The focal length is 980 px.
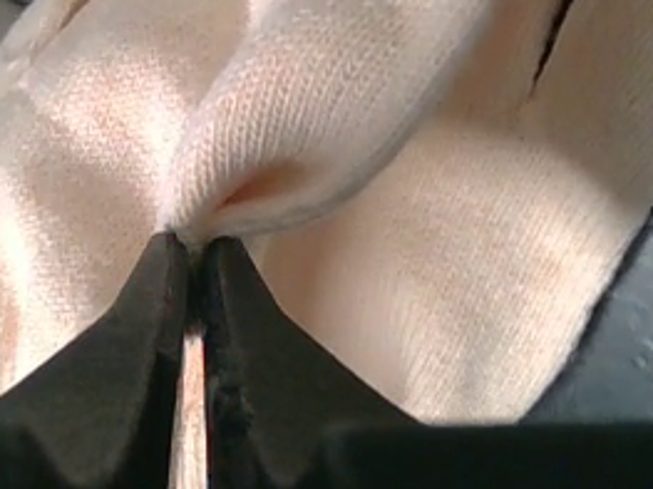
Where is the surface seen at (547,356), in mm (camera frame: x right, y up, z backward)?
(37, -18, -173)

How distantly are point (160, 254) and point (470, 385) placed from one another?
0.073 metres

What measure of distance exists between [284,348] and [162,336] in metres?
0.012

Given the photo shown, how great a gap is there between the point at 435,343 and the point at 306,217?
4.9 cm

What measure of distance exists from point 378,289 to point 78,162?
2.28 inches

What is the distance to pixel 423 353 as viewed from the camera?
0.590 feet

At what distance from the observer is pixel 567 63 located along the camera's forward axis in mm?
150

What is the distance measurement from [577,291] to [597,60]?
39mm

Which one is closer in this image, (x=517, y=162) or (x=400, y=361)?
(x=517, y=162)

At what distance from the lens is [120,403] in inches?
3.21

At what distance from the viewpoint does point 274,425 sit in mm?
78

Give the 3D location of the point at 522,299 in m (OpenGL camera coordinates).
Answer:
(0.032, -0.009, -0.169)

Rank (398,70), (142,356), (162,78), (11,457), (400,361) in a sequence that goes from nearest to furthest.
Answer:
(11,457), (142,356), (398,70), (162,78), (400,361)

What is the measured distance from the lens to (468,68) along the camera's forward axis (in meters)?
0.155

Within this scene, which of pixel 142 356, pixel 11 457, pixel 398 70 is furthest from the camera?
pixel 398 70

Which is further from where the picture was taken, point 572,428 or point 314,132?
point 314,132

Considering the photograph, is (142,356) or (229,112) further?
(229,112)

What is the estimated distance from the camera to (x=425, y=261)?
17.3 cm

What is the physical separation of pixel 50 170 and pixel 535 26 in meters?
0.082

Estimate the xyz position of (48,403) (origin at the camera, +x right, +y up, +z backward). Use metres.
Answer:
(-0.023, -0.013, -0.081)

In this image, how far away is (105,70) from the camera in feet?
0.506

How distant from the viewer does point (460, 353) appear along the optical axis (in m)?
0.177

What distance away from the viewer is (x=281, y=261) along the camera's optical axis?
7.01 inches
